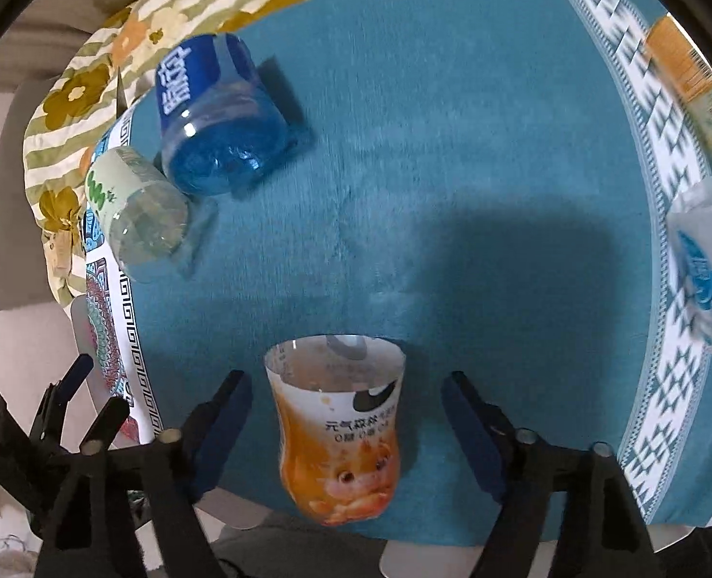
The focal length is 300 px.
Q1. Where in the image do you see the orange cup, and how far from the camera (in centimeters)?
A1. [340, 432], 9.5 cm

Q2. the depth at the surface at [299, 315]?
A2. 15.6 cm

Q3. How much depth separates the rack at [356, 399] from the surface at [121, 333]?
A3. Not in this picture

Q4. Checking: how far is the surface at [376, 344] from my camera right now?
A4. 13.2 cm

